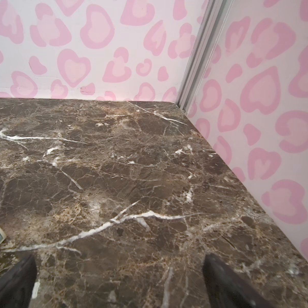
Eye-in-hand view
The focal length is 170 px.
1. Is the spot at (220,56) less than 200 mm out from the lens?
no
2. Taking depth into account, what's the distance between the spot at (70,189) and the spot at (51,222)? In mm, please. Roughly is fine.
Best guess: 45 mm.
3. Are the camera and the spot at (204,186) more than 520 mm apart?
no
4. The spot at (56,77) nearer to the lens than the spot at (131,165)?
no
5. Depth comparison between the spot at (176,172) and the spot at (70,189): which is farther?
The spot at (176,172) is the farther one.
